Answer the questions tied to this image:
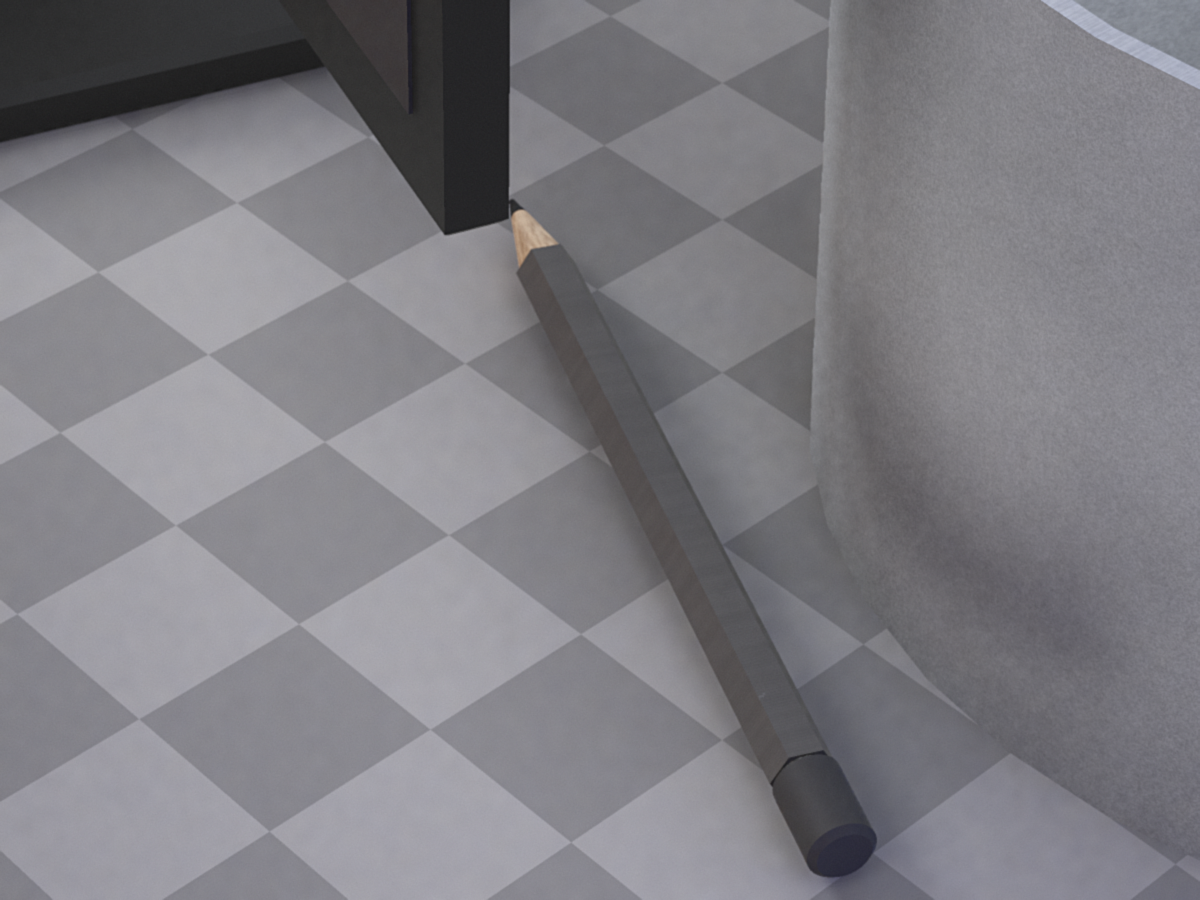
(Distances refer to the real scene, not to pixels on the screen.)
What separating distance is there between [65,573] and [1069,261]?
0.16 meters

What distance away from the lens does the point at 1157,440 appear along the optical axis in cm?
39.3

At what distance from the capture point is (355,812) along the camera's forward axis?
0.43m

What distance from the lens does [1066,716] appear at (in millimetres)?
431

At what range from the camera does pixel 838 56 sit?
438mm

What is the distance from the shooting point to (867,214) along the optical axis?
1.418 ft

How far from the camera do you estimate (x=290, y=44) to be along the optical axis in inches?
21.93

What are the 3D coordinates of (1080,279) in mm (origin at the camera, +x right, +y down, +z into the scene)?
(56, -20, 389)

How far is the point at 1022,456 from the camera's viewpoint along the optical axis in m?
0.41

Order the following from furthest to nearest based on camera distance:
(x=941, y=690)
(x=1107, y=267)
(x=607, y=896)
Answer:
1. (x=941, y=690)
2. (x=607, y=896)
3. (x=1107, y=267)

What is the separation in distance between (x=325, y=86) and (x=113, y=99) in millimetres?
36

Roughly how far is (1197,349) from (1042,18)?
0.138 feet

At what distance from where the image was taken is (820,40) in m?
0.57

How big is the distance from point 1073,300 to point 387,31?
0.286 feet

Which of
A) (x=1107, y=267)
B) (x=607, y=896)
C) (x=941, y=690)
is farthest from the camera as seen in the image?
(x=941, y=690)

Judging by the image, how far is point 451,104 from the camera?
14.38 inches

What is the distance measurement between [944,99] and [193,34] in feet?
0.63

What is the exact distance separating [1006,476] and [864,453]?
3.9 centimetres

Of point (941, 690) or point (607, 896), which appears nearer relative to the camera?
point (607, 896)

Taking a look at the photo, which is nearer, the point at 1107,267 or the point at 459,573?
the point at 1107,267

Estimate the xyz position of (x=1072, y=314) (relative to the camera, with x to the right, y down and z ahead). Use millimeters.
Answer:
(56, -16, 393)

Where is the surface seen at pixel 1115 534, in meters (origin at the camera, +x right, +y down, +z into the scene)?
(0.063, 0.010, 0.407)

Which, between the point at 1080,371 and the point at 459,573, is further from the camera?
the point at 459,573
